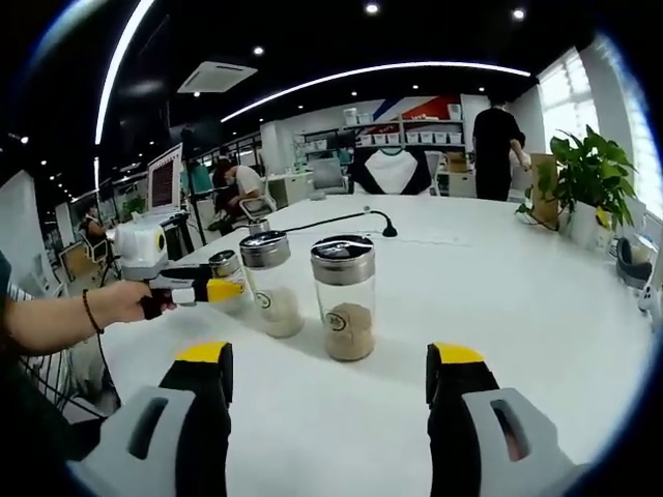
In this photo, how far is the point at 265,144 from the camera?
5.383 metres

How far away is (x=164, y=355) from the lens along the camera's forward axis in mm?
207

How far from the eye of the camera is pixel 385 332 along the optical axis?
0.237 meters

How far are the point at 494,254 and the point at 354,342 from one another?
0.375 metres

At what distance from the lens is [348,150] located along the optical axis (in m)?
3.707

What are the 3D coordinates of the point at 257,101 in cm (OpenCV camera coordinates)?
(-149.9, -305.4, 363.1)

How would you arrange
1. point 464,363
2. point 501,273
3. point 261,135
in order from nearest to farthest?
point 464,363 → point 501,273 → point 261,135

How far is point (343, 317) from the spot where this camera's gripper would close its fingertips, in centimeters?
5.2

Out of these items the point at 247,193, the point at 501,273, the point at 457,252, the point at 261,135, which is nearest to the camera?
the point at 501,273

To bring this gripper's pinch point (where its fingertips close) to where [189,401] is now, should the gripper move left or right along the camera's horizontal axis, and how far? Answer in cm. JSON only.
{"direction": "left", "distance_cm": 6.1}

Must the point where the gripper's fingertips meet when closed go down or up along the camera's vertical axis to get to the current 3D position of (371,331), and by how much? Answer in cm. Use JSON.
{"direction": "down", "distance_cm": 2.6}

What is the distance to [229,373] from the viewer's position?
3.32 inches

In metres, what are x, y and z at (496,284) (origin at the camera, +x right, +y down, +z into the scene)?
(0.272, 0.058, 0.277)

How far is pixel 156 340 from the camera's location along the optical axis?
23.3 cm

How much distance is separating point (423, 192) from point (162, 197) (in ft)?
4.195

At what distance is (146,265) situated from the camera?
8.13 inches

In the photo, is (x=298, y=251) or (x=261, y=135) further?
(x=261, y=135)

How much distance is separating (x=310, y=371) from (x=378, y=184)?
1.158 meters

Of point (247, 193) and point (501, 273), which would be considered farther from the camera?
point (247, 193)

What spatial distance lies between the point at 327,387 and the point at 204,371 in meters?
0.144

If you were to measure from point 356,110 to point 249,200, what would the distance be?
4.184 m

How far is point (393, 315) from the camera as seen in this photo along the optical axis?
0.264m

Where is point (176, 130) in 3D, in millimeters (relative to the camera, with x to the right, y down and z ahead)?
(-1347, -1037, 1369)

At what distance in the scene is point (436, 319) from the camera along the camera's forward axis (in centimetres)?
24.2

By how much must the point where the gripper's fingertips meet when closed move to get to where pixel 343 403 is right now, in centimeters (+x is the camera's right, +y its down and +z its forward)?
(0.1, 8.3, 3.2)

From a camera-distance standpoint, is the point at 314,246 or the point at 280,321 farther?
the point at 280,321

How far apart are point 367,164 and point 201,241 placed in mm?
1601
